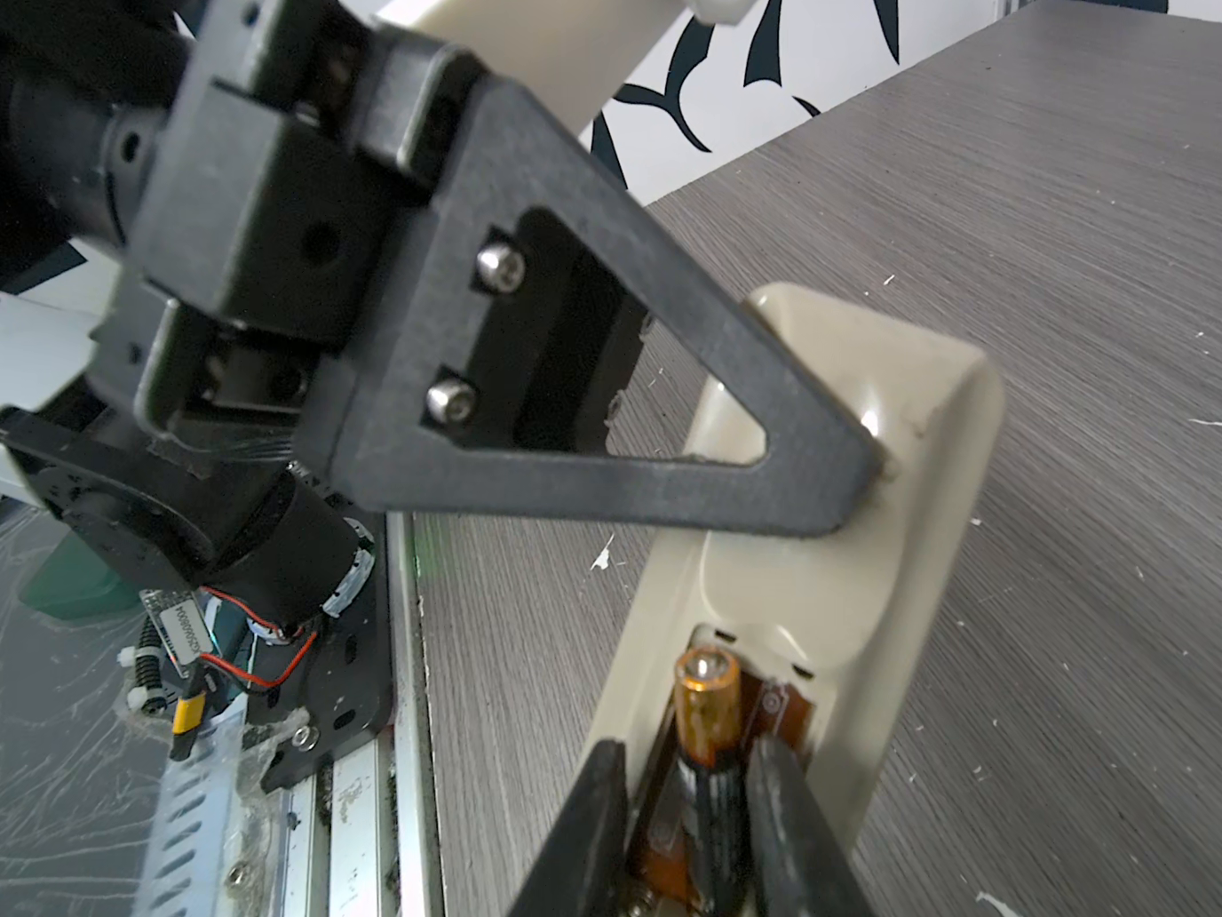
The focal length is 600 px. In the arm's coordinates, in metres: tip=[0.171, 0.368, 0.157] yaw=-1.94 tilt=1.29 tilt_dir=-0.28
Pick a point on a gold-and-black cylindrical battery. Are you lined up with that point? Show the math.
Gold-and-black cylindrical battery: at (706, 718)
Where the gripper would land if it went straight down: (686, 766)
Offset right in the image: about 0.007 m
Offset up in the image: about 0.001 m
Image right, in the arm's axes = (cos(yaw), sin(yaw)) = (cos(-1.94), sin(-1.94)) = (-0.361, -0.933)
Image up, in the arm's axes = (-sin(yaw), cos(yaw)) = (0.933, -0.361)
Move = offset right * image right + offset up * image up = 0.007 * (-0.361, -0.933) + 0.001 * (0.933, -0.361) = (-0.002, -0.007) m
Goal = tip + move = (0.171, 0.368) + (-0.002, -0.007) = (0.169, 0.361) m
Distance to move = sqrt((-0.002)^2 + (-0.007)^2) = 0.007 m
Lined up (within 0.02 m)? 0.007 < 0.02, so yes
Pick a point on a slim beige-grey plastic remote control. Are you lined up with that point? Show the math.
Slim beige-grey plastic remote control: at (848, 569)
Where the gripper would land if it went straight down: (686, 766)
Offset right in the image: about 0.030 m
Offset up in the image: about 0.020 m
Image right, in the arm's axes = (cos(yaw), sin(yaw)) = (cos(-1.94), sin(-1.94)) = (-0.361, -0.933)
Image up, in the arm's axes = (-sin(yaw), cos(yaw)) = (0.933, -0.361)
Move = offset right * image right + offset up * image up = 0.030 * (-0.361, -0.933) + 0.020 * (0.933, -0.361) = (0.008, -0.035) m
Goal = tip + move = (0.171, 0.368) + (0.008, -0.035) = (0.179, 0.333) m
Distance to move = sqrt(0.008^2 + (-0.035)^2) = 0.036 m
Lined up (within 0.02 m)? 0.036 >= 0.02, so no
